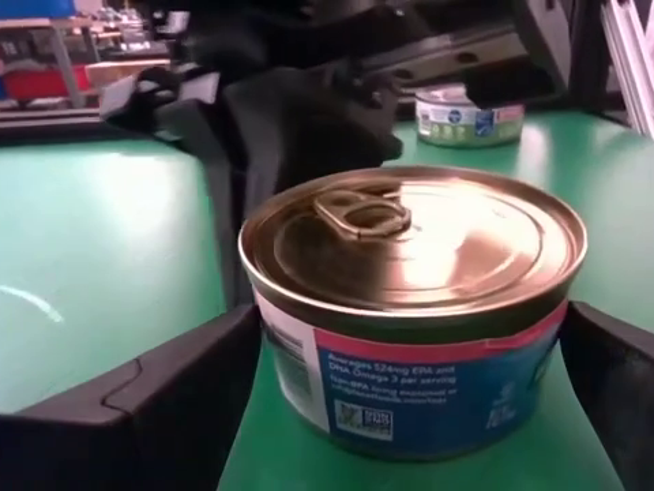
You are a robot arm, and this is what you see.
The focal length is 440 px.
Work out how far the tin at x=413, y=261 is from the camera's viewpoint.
10.3 centimetres.

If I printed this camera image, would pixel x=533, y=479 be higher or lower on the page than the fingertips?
Lower.

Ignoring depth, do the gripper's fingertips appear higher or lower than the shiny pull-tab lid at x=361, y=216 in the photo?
Lower.

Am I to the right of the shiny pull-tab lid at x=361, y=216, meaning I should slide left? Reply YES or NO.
YES.

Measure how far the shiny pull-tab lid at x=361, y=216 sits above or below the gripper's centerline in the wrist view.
Up 2.2 centimetres.

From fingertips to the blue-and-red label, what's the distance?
2.2 centimetres.

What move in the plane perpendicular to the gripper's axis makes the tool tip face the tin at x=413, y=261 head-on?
Left 0.1 centimetres and up 1.7 centimetres.

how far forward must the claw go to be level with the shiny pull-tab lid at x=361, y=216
2.2 centimetres.

